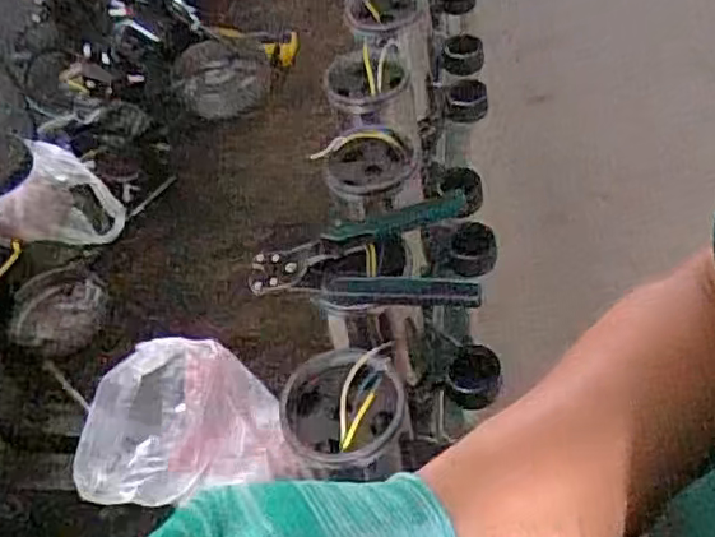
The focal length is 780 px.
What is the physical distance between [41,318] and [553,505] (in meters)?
0.67

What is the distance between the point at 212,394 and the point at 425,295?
0.18 metres

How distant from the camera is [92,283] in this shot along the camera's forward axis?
89.3cm

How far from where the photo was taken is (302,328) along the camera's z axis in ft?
2.87

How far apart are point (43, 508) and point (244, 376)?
0.24 metres

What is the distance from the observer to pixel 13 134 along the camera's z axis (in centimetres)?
83.6

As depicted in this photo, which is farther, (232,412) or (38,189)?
(38,189)

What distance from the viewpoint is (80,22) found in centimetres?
109.0

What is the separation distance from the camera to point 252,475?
67.5 cm

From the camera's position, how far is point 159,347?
639 mm

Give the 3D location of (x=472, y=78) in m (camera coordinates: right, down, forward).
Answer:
(0.160, -0.265, 1.070)

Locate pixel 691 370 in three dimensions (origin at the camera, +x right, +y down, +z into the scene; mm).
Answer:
(158, 48, 362)

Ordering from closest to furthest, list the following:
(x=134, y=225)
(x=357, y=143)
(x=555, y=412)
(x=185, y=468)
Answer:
(x=555, y=412)
(x=185, y=468)
(x=357, y=143)
(x=134, y=225)

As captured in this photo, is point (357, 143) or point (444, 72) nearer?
point (357, 143)

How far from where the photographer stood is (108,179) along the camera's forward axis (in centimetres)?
96.9

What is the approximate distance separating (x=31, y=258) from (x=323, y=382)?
0.43 m

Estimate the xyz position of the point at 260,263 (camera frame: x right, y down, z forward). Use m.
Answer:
(-0.076, -0.005, 0.639)

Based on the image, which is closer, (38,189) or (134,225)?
(38,189)

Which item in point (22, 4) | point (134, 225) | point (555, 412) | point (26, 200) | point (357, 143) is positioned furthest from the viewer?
point (22, 4)

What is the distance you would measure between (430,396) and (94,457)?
0.954 ft

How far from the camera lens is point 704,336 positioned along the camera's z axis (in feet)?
1.22

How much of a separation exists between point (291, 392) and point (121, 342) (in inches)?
14.07

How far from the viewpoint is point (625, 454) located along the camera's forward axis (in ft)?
1.14
